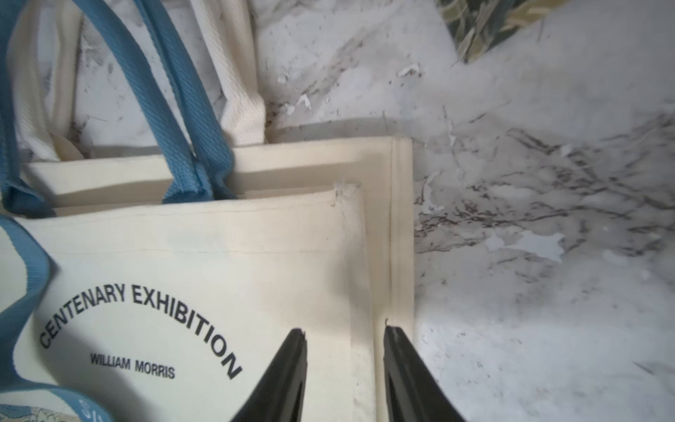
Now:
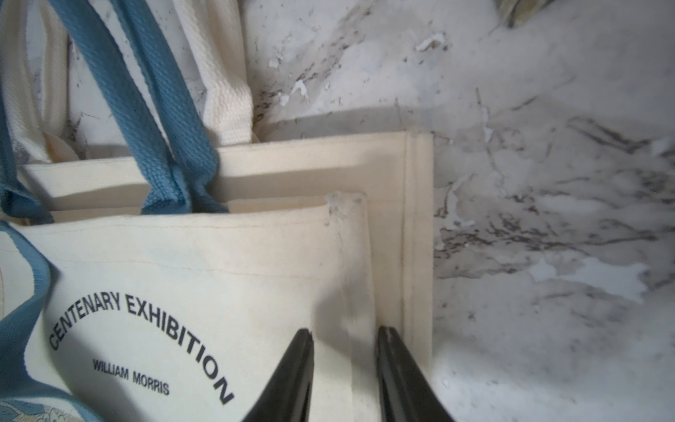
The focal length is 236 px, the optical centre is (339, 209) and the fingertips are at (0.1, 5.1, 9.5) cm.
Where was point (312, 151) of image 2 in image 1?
[317, 150]
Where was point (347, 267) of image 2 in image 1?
[348, 240]
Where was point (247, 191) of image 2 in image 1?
[259, 184]
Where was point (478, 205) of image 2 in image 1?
[446, 194]
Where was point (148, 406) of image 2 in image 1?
[150, 392]
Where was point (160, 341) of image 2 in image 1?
[166, 327]
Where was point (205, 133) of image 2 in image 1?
[223, 135]
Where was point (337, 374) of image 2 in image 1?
[338, 333]
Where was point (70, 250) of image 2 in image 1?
[79, 242]
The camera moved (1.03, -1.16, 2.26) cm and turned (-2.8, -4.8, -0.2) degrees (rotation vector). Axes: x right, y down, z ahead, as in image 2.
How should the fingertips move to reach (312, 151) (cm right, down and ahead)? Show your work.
Same point in image 1: (317, 150)
Lens distortion: small
Corrected for the turn = (317, 150) rotated by (2.8, 4.8, 0.2) degrees = (337, 138)
Disparity in x = 337 − 312 = 25 px
Pixels from centre = 337 − 339 = -2 px
Depth = (focal length × move right − pixels from centre × move ahead) / disparity = (236 × 1.03 − (-2) × 2.26) / 25 = (243.08 − (-4.52)) / 25 = 247.6 / 25 = 9.9 cm
Right of the camera = (x − centre x) × depth / focal length = (312 − 339) × 9.9 / 236 = -1.1 cm
Down from the camera = (y − centre y) × depth / focal length = (151 − 209) × 9.9 / 236 = -2.4 cm
From the fingertips = (right, down, depth) − fingertips = (-1.1, -2.4, 9.9) − (0.1, 5.1, 9.5) = (-1.2, -7.5, 0.4) cm
Would closing now pinch that exact spot? no
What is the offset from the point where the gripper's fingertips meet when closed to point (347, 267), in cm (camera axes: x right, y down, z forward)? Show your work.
Same point in image 1: (348, 240)
Lens distortion: small
Corrected for the turn = (348, 240) rotated by (2.8, 4.8, 0.2) degrees = (368, 229)
Disparity in y = 229 − 267 = -38 px
Pixels from centre = 229 − 209 = 20 px
Depth = (focal length × move down − pixels from centre × move ahead) / disparity = (236 × (-1.16) − 20 × 2.26) / (-38) = (-273.76 − 45.2) / (-38) = -318.96 / (-38) = 8.4 cm
Right of the camera ≈ 0.3 cm
Down from the camera ≈ 1.9 cm
From the fingertips = (right, down, depth) − fingertips = (0.3, 1.9, 8.4) − (0.1, 5.1, 9.5) = (0.2, -3.2, -1.1) cm
Would closing now pinch that exact spot? no
